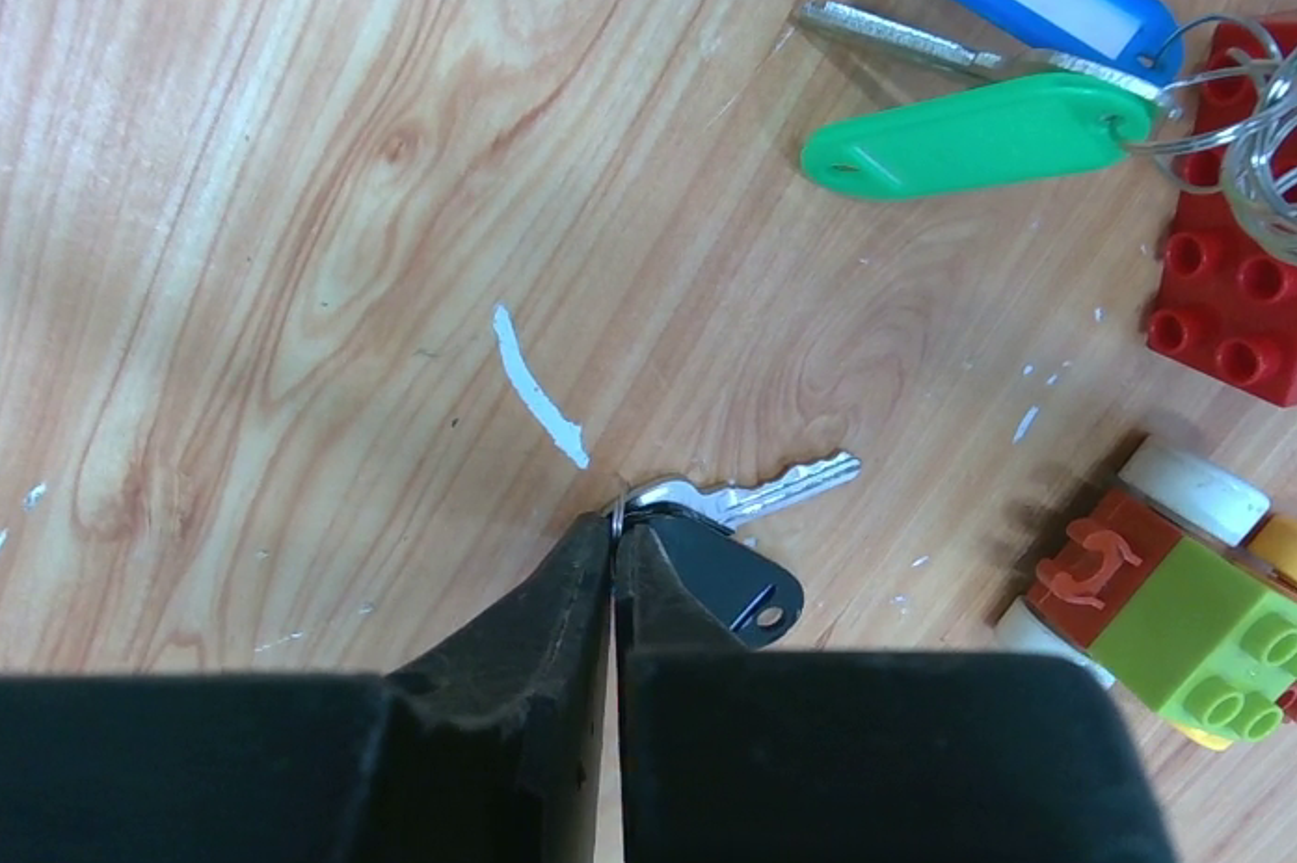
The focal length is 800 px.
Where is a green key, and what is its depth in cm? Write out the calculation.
Location: (1033, 127)
Edge pixels: (802, 164), (1157, 107)
Size in pixels = √((1157 − 802)² + (164 − 107)²) = 360 px
True size ≈ 4.9 cm
Depth = focal length × true size / size in pixels = 800 × 4.9 / 360 = 10.9 cm
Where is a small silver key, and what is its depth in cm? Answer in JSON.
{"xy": [732, 504], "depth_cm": 15.9}
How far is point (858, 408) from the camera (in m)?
0.158
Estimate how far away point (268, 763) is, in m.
0.031
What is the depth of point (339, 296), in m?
0.120
